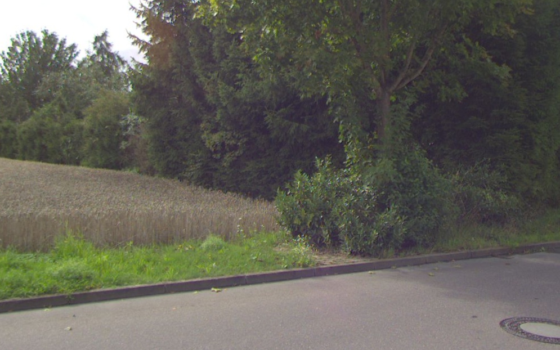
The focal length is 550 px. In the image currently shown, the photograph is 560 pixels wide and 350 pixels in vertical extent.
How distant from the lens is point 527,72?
11465 millimetres

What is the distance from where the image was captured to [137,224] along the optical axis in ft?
26.4

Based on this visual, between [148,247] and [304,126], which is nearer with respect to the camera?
[148,247]

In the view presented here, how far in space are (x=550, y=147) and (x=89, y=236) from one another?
35.7ft

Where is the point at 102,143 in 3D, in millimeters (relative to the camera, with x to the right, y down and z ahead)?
(-7826, -1346, 24057)

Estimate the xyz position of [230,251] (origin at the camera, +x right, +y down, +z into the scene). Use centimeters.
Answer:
(-68, 98, 749)

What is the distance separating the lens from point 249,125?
15813mm

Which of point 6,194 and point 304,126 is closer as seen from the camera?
point 6,194

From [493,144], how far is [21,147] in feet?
94.8

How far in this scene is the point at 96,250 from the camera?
695 cm

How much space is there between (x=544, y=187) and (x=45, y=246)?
10.9 metres

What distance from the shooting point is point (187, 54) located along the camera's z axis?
18.8 metres

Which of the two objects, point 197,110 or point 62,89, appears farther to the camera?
point 62,89

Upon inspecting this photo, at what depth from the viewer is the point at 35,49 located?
41.3 metres

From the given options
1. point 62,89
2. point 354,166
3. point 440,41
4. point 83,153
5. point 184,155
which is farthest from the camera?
point 62,89

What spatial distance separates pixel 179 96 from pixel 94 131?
662 cm

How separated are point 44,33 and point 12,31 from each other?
2.87m

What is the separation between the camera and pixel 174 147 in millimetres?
19484

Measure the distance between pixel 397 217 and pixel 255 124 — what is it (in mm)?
8118

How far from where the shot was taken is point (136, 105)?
20.8 m

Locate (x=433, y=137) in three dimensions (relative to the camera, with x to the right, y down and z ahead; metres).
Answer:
(3.39, -0.80, 12.43)

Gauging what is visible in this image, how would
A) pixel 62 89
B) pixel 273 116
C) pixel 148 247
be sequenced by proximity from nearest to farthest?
pixel 148 247
pixel 273 116
pixel 62 89

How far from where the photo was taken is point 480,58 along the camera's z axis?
10.0 metres
